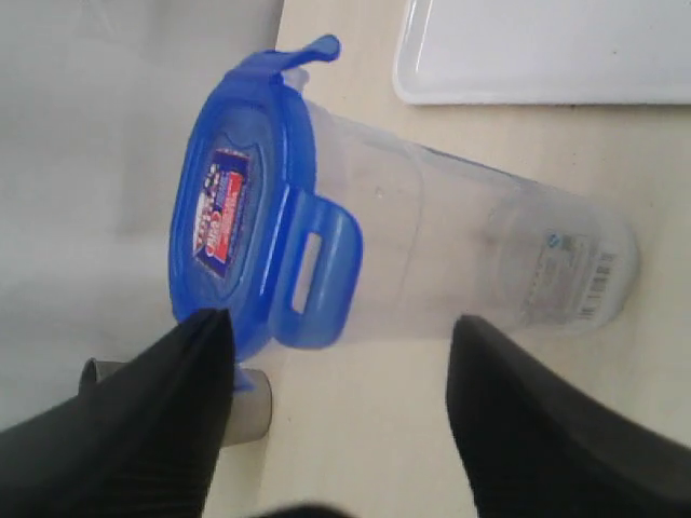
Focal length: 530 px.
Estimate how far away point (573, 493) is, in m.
0.072
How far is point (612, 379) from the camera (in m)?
0.228
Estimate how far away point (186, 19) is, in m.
0.515
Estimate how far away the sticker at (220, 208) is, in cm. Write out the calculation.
True span: about 3.5 cm
Endpoints: (208, 267), (232, 151)
Apparent span = sqrt((232 - 208)^2 + (267 - 151)^2) = 118 px
Depth = focal length * true span / apparent span = 530 * 3.5 / 118 = 15.7 cm
